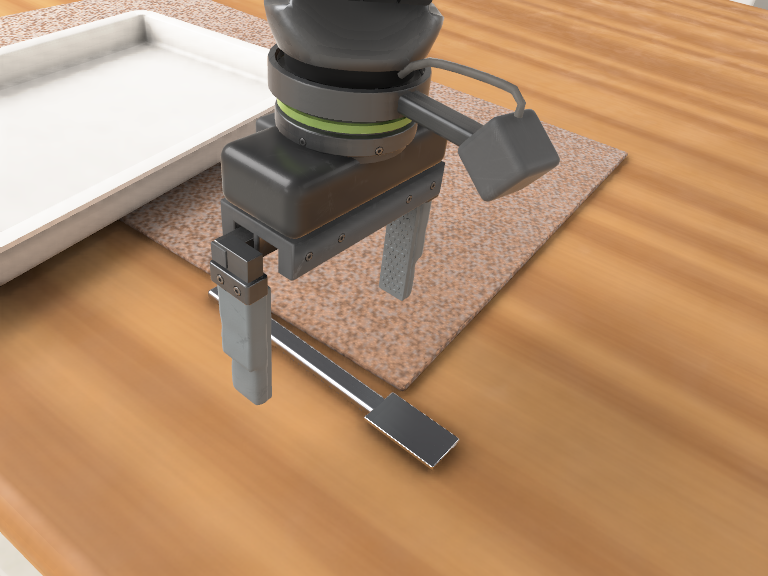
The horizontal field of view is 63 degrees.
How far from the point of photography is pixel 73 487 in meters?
0.335

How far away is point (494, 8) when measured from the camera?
1099mm

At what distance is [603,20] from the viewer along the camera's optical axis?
111.1cm

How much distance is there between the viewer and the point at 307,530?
330mm

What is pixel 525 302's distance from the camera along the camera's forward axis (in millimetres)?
492

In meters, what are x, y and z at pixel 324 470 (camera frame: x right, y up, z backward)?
(-0.034, -0.104, -0.359)

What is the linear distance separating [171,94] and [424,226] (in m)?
0.434

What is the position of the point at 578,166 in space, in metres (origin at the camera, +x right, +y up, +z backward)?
(0.204, 0.127, -0.663)

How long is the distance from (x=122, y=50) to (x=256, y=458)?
60.5 centimetres

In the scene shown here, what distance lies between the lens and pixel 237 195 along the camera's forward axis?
0.880ft

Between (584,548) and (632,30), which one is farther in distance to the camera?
(632,30)

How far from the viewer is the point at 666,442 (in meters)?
0.400

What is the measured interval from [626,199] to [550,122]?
0.171m

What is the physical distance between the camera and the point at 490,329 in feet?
1.522

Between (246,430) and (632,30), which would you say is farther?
(632,30)

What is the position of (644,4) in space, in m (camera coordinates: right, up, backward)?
(0.504, 0.549, -1.224)

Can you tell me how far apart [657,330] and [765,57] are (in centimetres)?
81.2

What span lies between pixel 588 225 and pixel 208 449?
15.65 inches

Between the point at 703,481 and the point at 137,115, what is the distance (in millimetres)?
587

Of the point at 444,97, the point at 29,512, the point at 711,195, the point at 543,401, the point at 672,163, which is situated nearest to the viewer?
the point at 29,512

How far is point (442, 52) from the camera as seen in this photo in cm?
90.3

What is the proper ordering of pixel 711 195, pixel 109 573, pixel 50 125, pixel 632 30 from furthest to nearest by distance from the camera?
1. pixel 632 30
2. pixel 711 195
3. pixel 50 125
4. pixel 109 573

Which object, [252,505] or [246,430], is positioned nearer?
[252,505]
